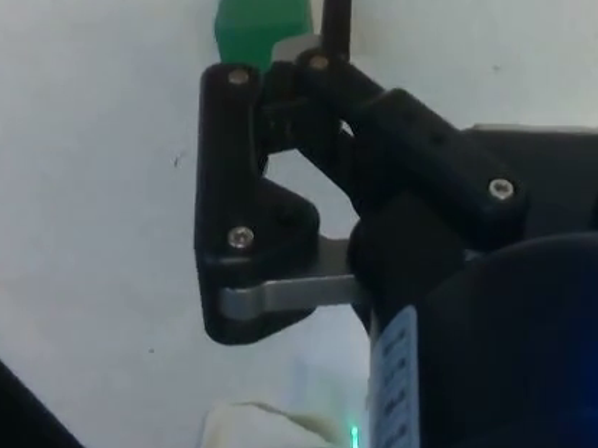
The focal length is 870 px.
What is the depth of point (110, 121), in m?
0.579
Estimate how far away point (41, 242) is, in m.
0.647
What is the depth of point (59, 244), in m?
0.649
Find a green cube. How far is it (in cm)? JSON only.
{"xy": [260, 13], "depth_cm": 48.7}
